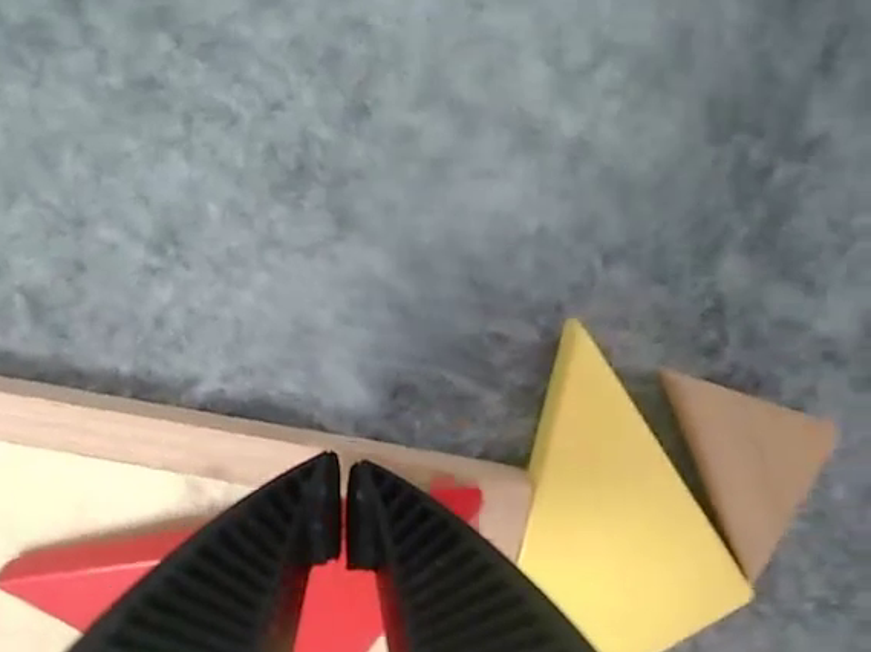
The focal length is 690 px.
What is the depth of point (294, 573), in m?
0.105
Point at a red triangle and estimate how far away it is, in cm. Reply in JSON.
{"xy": [61, 576], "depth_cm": 13.8}
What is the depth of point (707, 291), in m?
0.135
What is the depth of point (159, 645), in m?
0.083
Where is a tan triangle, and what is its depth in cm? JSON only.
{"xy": [749, 456], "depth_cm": 13.7}
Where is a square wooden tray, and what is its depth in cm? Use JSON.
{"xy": [123, 418], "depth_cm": 13.0}
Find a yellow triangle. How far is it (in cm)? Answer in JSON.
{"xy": [619, 536], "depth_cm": 14.0}
